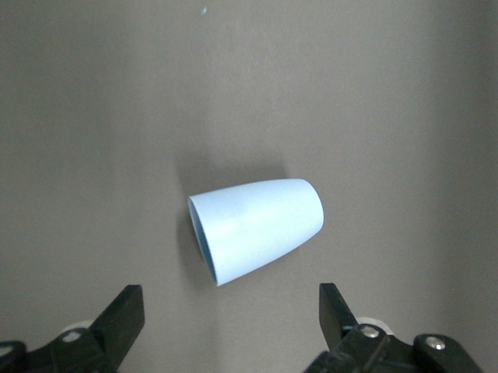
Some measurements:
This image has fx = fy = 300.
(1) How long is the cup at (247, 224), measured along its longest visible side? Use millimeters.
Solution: Around 120 mm, longest side.
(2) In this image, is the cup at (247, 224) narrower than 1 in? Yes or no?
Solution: No
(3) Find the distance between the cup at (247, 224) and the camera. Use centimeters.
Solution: It's 23.2 cm away.
